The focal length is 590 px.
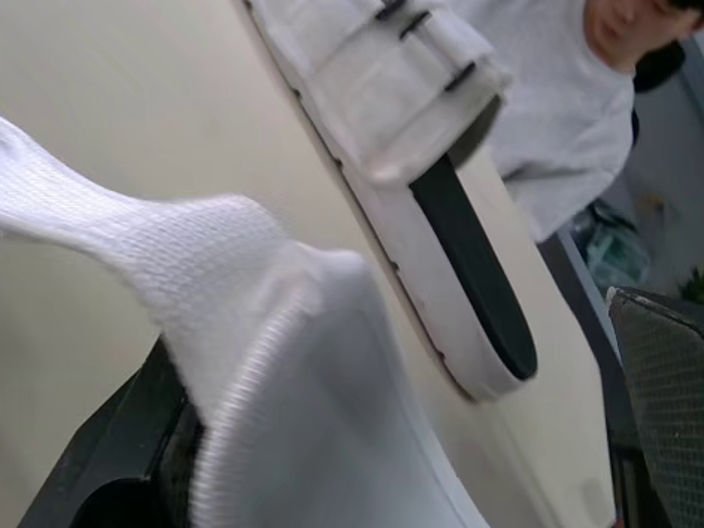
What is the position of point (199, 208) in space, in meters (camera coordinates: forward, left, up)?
(0.073, 0.019, 0.007)

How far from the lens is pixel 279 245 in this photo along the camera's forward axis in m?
0.079

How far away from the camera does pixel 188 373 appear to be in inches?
2.49

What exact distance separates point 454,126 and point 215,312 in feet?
0.620

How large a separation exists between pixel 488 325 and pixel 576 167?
83.6 cm

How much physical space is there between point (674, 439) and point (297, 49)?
0.204 meters

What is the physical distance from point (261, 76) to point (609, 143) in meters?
0.925

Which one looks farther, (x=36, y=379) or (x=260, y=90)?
(x=260, y=90)

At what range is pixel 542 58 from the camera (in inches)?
37.57

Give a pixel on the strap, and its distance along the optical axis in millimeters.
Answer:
(266, 351), 66 millimeters

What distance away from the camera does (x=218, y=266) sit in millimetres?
68

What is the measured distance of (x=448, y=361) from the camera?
25.4 cm

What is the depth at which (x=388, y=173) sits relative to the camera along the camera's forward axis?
0.790ft

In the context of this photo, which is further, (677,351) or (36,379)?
(36,379)

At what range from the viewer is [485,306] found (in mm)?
248

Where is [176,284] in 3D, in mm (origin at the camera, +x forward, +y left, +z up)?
(64, 19, -2)

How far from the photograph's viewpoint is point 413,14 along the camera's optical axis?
230 mm

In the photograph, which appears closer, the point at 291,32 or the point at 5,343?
the point at 5,343
